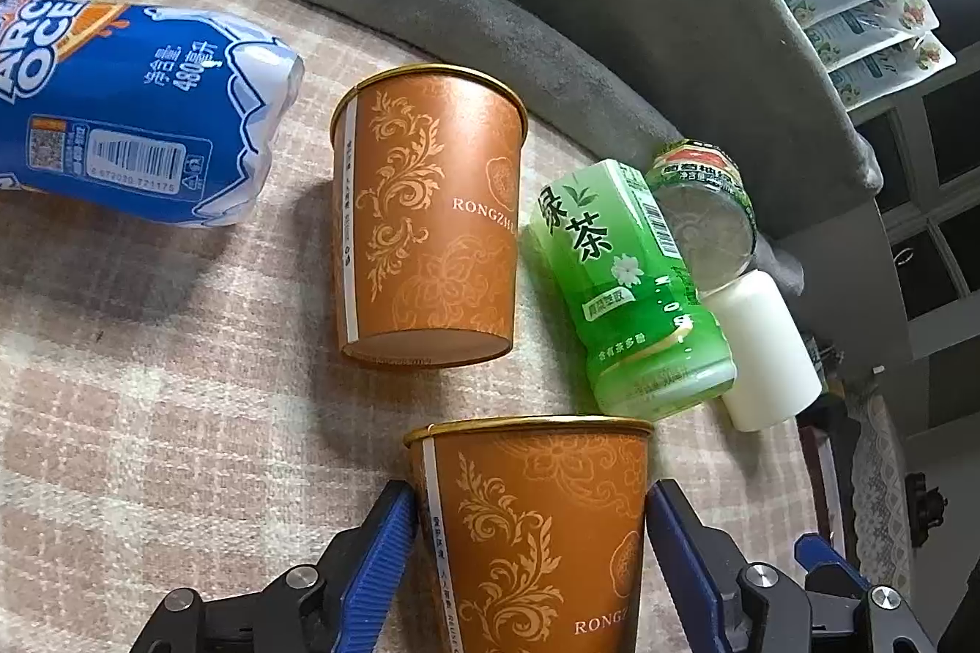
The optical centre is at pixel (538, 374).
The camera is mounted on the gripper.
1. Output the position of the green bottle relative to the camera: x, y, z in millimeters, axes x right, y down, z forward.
[50, -5, 172]
